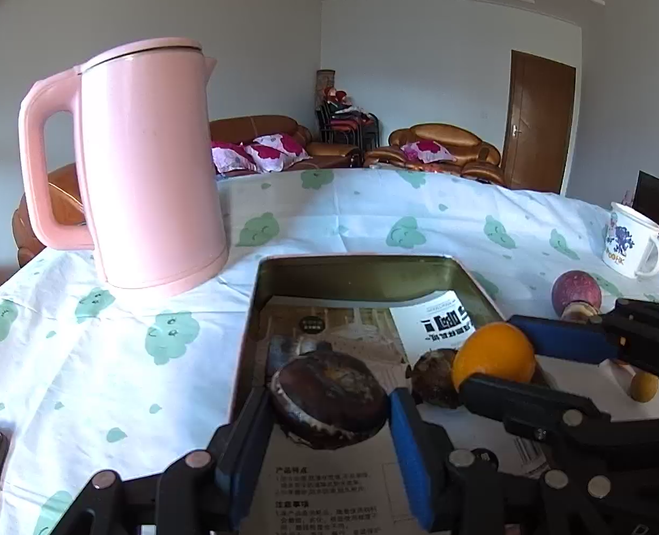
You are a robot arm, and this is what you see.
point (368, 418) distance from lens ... 9.9 cm
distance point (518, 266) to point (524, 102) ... 424.8 cm
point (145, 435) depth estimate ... 14.3 cm
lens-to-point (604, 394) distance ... 16.6 cm
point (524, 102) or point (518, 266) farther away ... point (524, 102)
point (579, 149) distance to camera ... 297.2 cm
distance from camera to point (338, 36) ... 384.1 cm
